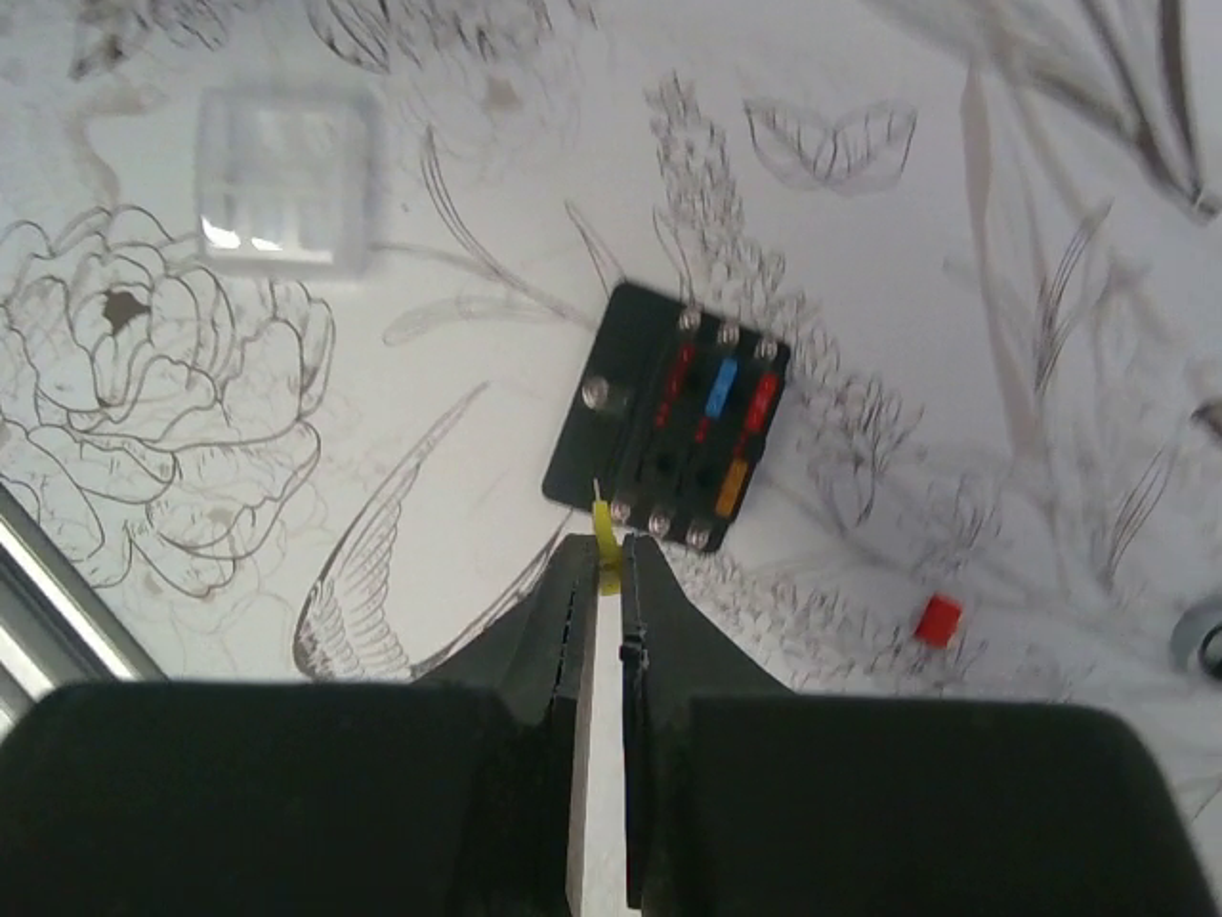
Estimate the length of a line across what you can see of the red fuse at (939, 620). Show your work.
Actual span ≈ 2.0 cm
Edges: (928, 645), (950, 598)
Span in pixels = √((950 − 928)² + (645 − 598)²) = 52 px
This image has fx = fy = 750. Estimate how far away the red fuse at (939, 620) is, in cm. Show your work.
Depth = focal length × actual span ÷ span in pixels = 750 × 2.0 ÷ 52 = 28.8 cm
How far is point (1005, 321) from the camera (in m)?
0.29
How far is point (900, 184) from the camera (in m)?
0.28
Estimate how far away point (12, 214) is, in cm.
25.9
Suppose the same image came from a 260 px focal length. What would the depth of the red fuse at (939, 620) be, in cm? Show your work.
Depth = focal length × actual span ÷ span in pixels = 260 × 2.0 ÷ 52 = 10.0 cm
